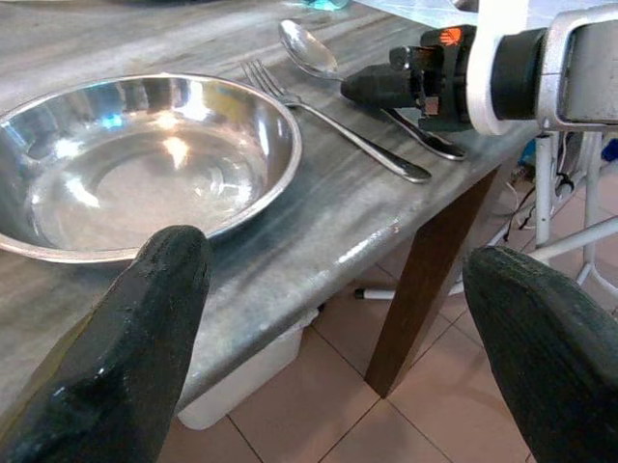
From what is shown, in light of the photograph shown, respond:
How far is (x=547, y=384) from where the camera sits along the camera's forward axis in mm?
68

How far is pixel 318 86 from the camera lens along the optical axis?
0.32 m

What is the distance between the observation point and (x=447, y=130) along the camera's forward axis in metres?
0.25

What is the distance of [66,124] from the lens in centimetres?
22.3

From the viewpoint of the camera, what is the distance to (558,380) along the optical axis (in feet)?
0.21

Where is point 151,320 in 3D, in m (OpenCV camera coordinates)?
(-0.026, 0.015, 0.064)

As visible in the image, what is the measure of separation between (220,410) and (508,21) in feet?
2.69

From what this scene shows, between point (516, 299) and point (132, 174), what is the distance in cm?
21.2

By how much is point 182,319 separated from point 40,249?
0.319ft

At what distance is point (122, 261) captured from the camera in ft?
0.49

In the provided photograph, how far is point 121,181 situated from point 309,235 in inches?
4.42

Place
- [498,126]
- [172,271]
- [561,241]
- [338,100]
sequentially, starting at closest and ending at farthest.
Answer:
[172,271] < [498,126] < [338,100] < [561,241]

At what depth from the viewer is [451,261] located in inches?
19.93

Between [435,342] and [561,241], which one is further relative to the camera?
[435,342]

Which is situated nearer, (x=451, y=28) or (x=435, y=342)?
(x=451, y=28)

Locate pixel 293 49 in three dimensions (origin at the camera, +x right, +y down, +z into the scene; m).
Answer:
(-0.015, -0.145, 0.313)

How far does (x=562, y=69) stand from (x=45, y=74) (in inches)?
14.14

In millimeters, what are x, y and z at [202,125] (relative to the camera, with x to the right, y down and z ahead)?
(-69, -66, 248)

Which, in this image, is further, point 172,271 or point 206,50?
point 206,50

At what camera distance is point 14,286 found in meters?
0.17

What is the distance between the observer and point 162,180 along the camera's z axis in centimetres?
22.4

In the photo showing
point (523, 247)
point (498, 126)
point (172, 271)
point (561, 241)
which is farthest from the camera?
point (523, 247)

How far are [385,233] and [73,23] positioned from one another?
403 mm
